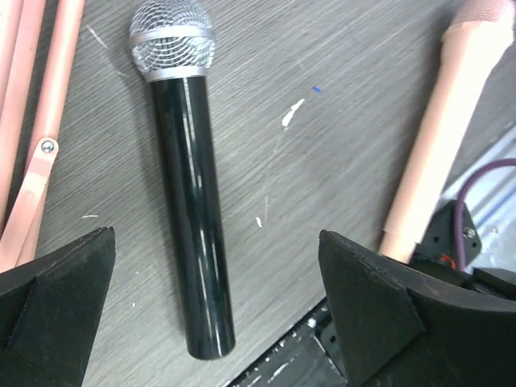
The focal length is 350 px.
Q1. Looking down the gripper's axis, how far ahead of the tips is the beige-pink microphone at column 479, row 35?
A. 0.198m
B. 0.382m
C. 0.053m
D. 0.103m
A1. A

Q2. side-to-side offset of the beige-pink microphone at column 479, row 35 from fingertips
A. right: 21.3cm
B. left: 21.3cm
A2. A

